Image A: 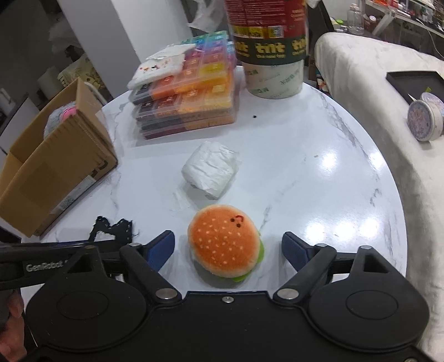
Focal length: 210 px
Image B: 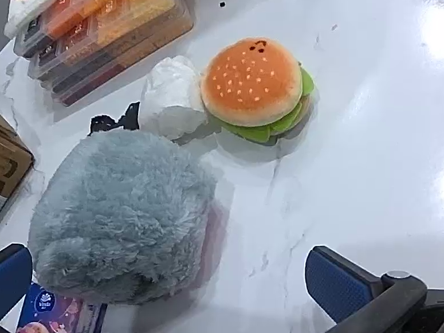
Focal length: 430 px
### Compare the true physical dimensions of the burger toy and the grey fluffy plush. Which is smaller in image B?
The burger toy

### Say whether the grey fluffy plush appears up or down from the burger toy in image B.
Down

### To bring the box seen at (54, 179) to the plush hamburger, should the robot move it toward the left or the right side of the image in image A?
Right

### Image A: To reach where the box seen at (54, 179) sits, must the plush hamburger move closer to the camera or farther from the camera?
Farther

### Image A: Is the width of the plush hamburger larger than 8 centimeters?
No

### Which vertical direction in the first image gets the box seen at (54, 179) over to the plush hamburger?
Down

